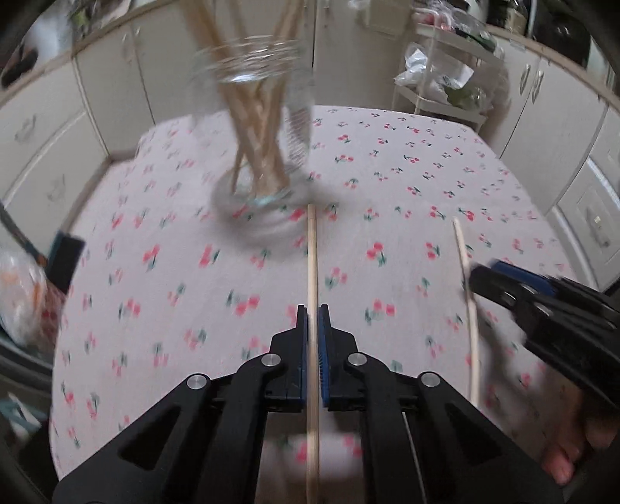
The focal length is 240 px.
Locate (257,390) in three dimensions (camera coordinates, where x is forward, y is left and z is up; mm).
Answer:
(60, 15, -40)

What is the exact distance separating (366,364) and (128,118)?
1.31m

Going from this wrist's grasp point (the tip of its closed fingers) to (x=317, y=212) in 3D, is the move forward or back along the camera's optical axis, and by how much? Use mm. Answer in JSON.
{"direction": "forward", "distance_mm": 41}

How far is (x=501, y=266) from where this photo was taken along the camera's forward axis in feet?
0.35

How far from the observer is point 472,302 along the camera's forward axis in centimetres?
13.4

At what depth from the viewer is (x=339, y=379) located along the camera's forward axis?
7.0 cm

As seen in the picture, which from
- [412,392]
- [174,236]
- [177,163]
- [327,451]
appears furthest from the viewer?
[177,163]

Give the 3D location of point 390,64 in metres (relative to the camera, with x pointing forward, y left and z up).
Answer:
(0.680, -0.320, 0.734)

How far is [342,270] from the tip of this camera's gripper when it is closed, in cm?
3.5

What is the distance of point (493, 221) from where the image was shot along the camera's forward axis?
18.0 centimetres

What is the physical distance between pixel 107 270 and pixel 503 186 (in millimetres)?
412

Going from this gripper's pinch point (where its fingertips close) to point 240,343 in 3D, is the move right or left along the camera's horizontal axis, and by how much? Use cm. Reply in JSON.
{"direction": "left", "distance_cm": 3.6}

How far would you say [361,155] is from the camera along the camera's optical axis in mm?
218

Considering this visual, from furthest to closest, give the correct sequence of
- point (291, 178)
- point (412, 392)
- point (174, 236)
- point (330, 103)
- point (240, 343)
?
point (330, 103), point (291, 178), point (174, 236), point (240, 343), point (412, 392)

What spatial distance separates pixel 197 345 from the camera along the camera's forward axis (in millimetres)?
113

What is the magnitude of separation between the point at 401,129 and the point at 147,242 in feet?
0.99

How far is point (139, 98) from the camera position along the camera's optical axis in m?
0.70

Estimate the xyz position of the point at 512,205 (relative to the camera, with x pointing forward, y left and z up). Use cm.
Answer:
(19.7, -23.5, 5.4)

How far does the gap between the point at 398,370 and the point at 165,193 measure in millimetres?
219

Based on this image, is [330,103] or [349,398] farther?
[330,103]

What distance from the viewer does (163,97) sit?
2.414ft

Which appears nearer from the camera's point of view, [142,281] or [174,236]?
[142,281]

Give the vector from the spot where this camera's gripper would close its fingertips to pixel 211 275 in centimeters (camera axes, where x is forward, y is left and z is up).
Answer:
(0.8, 6.0, 2.1)

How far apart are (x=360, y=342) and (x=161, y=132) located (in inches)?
13.03

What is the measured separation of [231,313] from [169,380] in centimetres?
5.4

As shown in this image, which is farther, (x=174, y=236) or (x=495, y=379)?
(x=174, y=236)

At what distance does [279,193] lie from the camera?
0.570 feet
